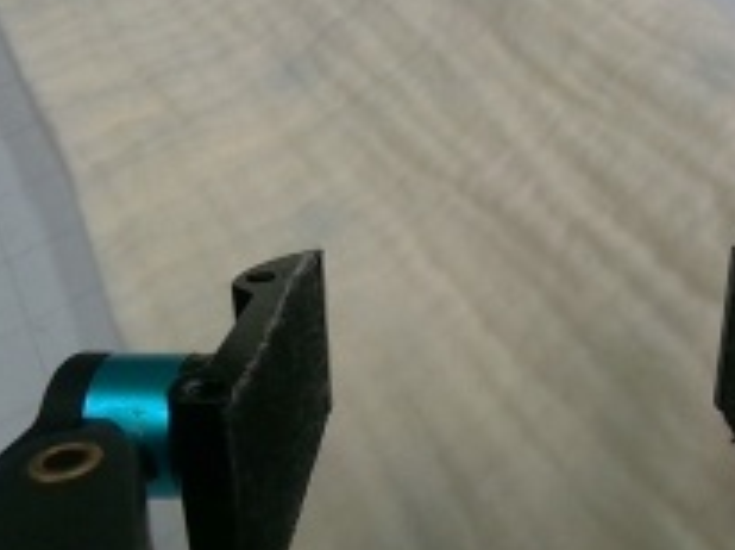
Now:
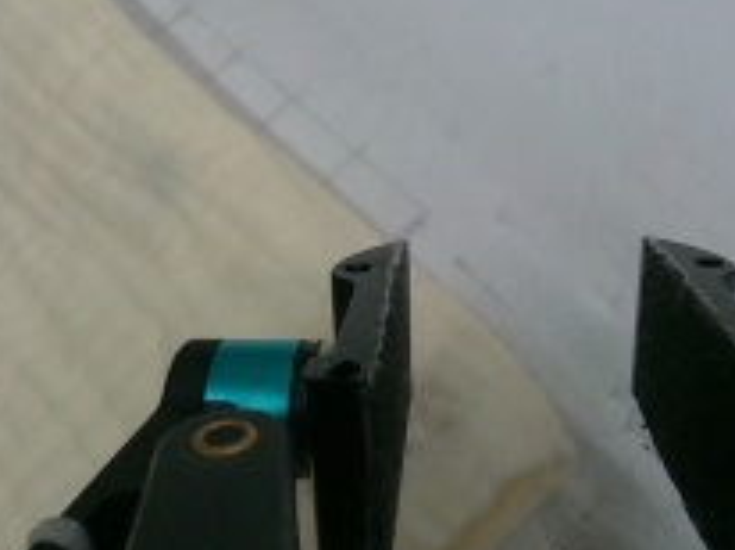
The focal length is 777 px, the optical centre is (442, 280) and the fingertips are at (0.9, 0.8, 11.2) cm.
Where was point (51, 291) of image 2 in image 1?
[599, 159]
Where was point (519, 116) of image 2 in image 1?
out of view
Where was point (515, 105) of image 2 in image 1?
out of view
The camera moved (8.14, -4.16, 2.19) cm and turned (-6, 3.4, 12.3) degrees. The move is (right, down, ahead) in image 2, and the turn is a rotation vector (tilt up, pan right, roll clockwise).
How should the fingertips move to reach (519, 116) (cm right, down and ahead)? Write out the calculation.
In image 1: out of view, so can't triangulate
Estimated depth ≈ 14.8 cm
Right of the camera = (x - centre x) × depth / focal length = (519 - 442) × 14.8 / 777 = 1.5 cm
Down from the camera = (y - centre y) × depth / focal length = (116 - 280) × 14.8 / 777 = -3.1 cm
From the fingertips = (right, down, depth) - fingertips = (1.5, -3.1, 14.8) - (0.9, 0.8, 11.2) = (0.6, -3.9, 3.6) cm
Between the fingers? no
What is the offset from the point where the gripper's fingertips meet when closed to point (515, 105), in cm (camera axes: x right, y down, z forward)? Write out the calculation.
In image 1: out of view, so can't triangulate
Estimated depth ≈ 14.9 cm
Right of the camera = (x - centre x) × depth / focal length = (515 - 442) × 14.9 / 777 = 1.4 cm
Down from the camera = (y - centre y) × depth / focal length = (105 - 280) × 14.9 / 777 = -3.4 cm
From the fingertips = (right, down, depth) - fingertips = (1.4, -3.4, 14.9) - (0.9, 0.8, 11.2) = (0.5, -4.2, 3.7) cm
Between the fingers? no
